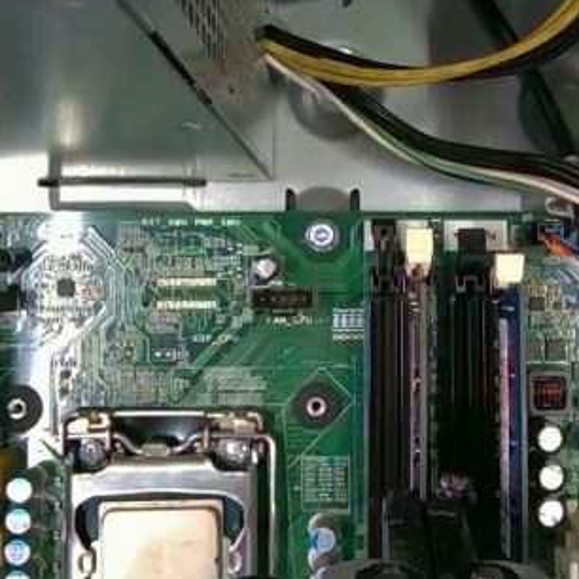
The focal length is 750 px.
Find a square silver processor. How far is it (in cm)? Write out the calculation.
Pixel: (157, 545)
Endpoints: (97, 566), (222, 566)
Size in pixels = 222 - 97 = 125 px
Real size ≈ 3.0 cm
Depth = focal length · real size / size in pixels = 750 · 3.0 / 125 = 18.0 cm
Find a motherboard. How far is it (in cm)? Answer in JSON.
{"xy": [57, 424], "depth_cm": 18.8}
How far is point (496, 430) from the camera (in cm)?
17.8
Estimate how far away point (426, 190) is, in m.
0.20
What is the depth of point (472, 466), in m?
0.18
